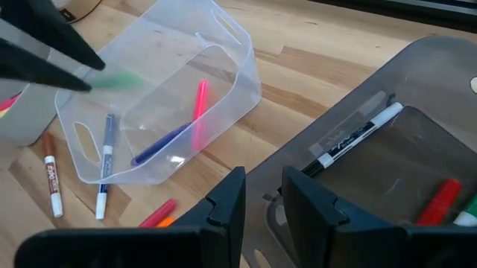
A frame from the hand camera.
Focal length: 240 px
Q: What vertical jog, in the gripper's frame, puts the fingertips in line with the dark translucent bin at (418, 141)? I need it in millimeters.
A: 24 mm down
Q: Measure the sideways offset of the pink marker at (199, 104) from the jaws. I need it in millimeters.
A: 62 mm left
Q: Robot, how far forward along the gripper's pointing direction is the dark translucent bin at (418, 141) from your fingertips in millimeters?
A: 99 mm
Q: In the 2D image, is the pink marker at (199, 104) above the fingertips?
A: yes
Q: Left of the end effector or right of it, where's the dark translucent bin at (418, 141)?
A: right
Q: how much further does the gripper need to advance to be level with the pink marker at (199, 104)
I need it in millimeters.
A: 187 mm
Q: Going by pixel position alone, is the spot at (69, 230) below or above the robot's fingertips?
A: below
